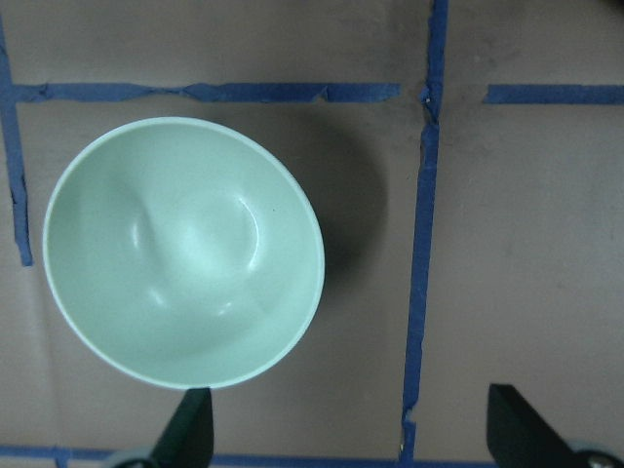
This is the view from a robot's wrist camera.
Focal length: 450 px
Input: Could you estimate how far the bowl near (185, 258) is from the fingertips of the gripper (millimeters)?
Output: approximately 144 mm
